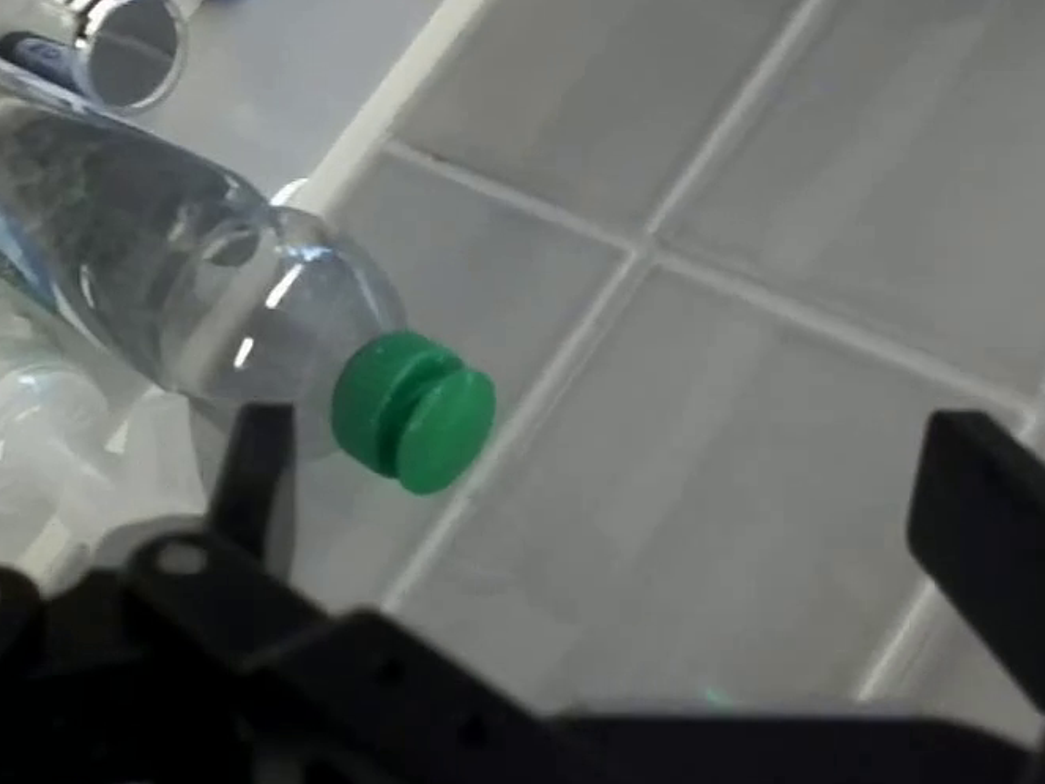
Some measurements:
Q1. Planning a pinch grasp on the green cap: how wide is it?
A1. 0.034 m

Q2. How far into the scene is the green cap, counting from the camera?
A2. 0.230 m

